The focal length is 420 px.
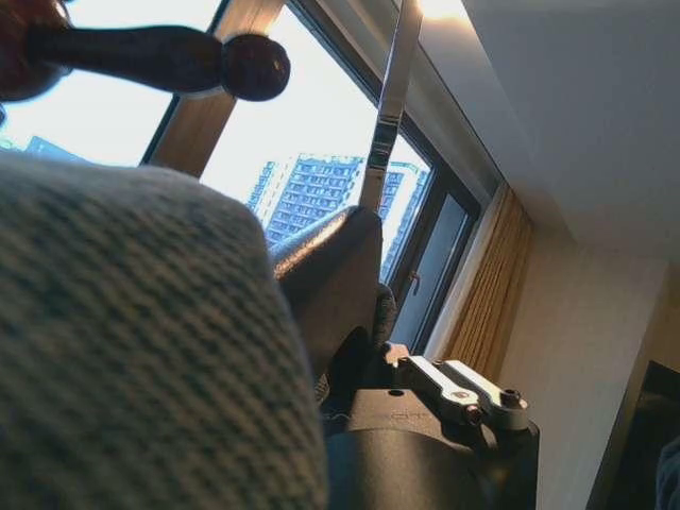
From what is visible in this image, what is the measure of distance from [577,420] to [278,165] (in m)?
2.022

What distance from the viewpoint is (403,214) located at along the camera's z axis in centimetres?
217.2

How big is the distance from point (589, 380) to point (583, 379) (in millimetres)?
25

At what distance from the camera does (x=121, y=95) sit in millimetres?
1132

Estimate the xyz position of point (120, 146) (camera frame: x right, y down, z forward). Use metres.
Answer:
(-0.591, -0.313, 1.162)

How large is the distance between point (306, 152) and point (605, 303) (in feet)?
6.121

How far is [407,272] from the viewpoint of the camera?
7.398 ft

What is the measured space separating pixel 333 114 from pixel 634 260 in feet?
6.106

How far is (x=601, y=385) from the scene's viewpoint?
2.175 meters

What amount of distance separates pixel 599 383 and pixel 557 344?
0.903 ft

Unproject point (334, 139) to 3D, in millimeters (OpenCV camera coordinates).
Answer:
(7, -486, 1714)

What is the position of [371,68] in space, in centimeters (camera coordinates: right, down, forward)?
(15.9, -77.2, 169.3)

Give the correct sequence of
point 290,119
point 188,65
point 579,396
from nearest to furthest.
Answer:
point 188,65
point 290,119
point 579,396

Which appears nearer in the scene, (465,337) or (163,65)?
(163,65)

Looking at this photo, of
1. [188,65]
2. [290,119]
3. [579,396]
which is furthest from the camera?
[579,396]

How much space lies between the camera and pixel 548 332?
240.0 centimetres

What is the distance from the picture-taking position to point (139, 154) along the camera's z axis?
3.943 ft

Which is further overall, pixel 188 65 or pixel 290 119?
pixel 290 119

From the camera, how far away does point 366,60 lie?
165.4 cm

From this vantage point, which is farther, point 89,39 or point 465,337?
point 465,337

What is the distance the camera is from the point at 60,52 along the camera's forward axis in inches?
7.04

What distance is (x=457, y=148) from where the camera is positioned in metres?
2.102

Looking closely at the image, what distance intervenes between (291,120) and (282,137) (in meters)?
0.076
